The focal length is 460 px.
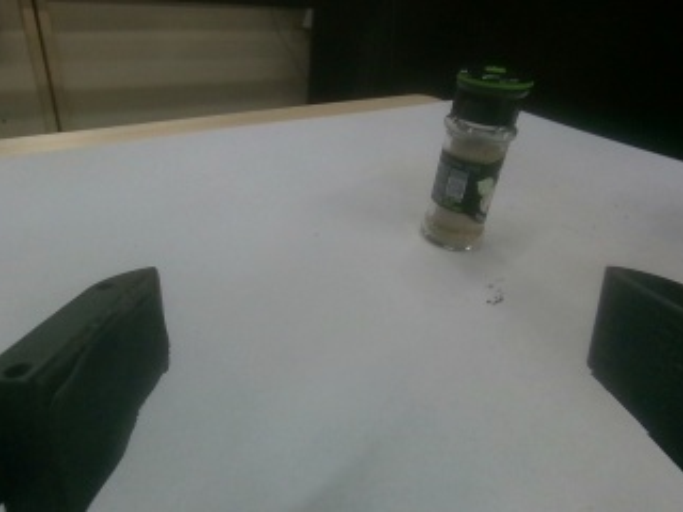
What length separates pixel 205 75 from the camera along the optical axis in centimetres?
162.5

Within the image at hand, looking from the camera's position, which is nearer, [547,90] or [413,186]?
[413,186]

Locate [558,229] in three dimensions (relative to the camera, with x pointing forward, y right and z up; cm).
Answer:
(36.2, 16.8, 2.1)

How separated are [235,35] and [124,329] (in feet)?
5.888

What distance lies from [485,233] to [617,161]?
1.050ft

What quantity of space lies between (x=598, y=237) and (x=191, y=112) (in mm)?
1571

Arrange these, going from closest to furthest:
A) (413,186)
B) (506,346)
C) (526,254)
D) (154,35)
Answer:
(506,346) < (526,254) < (413,186) < (154,35)

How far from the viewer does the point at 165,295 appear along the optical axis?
230mm

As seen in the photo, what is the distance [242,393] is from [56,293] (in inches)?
4.33

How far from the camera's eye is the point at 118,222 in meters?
0.280

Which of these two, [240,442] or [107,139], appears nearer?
[240,442]

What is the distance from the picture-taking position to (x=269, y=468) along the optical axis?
0.161 meters

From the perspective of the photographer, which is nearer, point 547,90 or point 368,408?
point 368,408

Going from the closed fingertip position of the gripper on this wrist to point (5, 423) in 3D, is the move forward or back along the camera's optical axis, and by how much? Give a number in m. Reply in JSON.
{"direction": "back", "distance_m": 0.058}

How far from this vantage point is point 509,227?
355mm

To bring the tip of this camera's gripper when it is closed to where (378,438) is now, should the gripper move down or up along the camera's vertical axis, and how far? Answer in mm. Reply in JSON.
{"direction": "down", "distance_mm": 62}

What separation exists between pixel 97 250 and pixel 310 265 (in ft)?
0.391

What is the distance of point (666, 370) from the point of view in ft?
0.234

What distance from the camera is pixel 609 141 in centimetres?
62.5

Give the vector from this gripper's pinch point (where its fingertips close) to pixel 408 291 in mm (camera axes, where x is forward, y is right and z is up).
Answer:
(150, 31, -12)

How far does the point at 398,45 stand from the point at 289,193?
3.216 ft

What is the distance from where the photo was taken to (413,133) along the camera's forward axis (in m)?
0.525

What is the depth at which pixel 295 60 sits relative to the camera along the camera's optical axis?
1.887 metres

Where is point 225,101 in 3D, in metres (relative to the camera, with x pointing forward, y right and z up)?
(1.730, -0.437, 0.581)

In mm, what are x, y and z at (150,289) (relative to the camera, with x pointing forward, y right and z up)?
(85, -35, -6)

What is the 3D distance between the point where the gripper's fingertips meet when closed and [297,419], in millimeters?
90

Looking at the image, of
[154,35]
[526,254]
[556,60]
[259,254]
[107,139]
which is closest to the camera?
[259,254]
